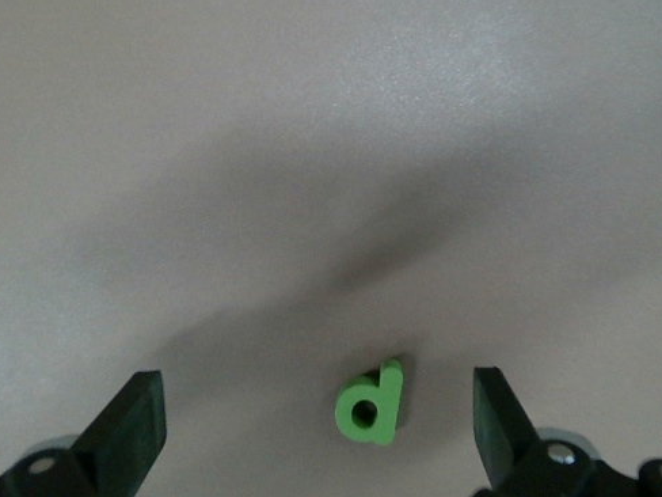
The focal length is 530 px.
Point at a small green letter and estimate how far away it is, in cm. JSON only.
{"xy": [368, 403], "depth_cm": 21.2}
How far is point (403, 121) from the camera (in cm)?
20.3
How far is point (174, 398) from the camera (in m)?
0.217
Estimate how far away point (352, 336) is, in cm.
21.1
